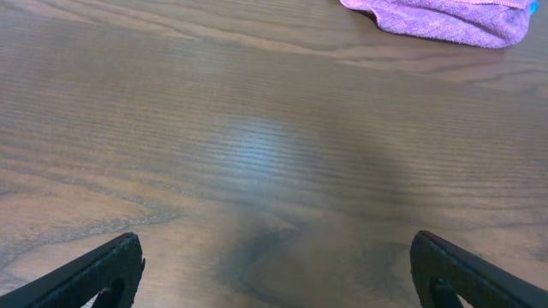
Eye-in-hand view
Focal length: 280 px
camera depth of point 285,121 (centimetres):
23.8
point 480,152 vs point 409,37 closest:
point 480,152
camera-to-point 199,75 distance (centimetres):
25.4
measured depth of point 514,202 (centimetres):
22.2
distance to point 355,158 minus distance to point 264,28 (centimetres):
-7.2
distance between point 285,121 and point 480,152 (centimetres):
17.6
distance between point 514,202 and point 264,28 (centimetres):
27.8
